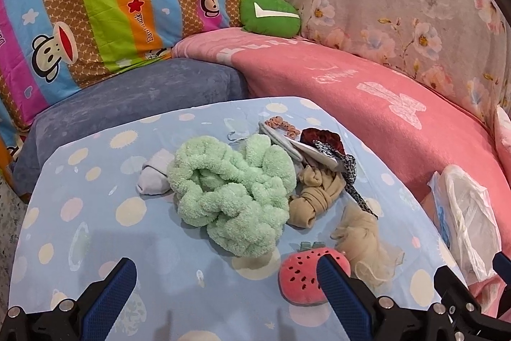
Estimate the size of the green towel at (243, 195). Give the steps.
Real size ≈ 12.4 cm
Opposite edges: (175, 195), (287, 195)
Apparent size = 287 - 175 = 112 px
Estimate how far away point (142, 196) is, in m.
0.301
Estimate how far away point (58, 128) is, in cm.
46.8
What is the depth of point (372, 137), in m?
0.447
